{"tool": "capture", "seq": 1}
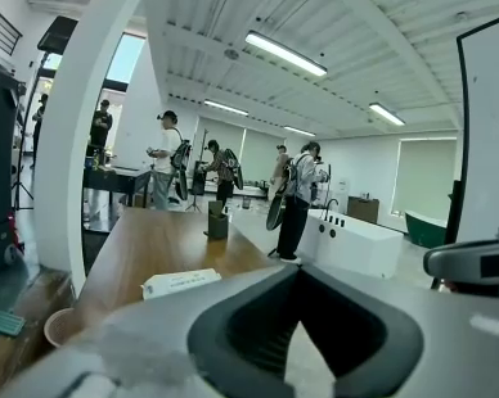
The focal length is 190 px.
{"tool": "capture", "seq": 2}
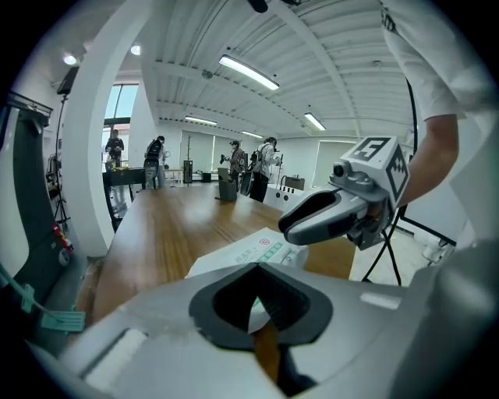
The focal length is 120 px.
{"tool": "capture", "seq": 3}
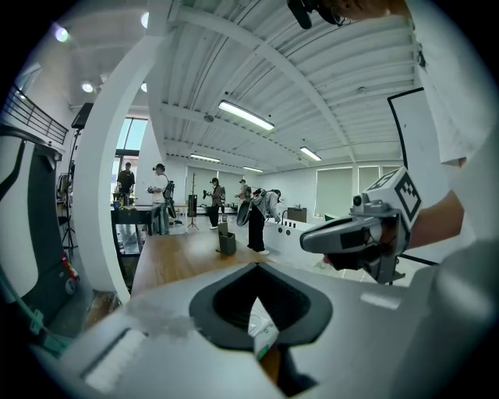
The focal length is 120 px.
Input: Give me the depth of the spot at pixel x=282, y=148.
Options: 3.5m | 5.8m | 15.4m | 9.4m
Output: 3.5m
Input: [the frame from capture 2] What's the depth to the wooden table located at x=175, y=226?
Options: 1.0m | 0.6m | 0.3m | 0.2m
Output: 0.3m
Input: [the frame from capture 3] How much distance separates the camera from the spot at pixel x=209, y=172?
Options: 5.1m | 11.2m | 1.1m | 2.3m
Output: 5.1m
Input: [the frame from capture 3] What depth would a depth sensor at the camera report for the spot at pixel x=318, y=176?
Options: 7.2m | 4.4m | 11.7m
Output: 4.4m
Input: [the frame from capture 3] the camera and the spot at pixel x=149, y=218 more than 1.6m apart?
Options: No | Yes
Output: No
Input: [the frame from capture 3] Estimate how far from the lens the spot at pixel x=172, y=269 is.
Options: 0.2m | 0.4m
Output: 0.4m
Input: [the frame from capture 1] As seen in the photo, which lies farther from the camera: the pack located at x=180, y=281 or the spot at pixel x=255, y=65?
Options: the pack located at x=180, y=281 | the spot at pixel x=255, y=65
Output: the spot at pixel x=255, y=65
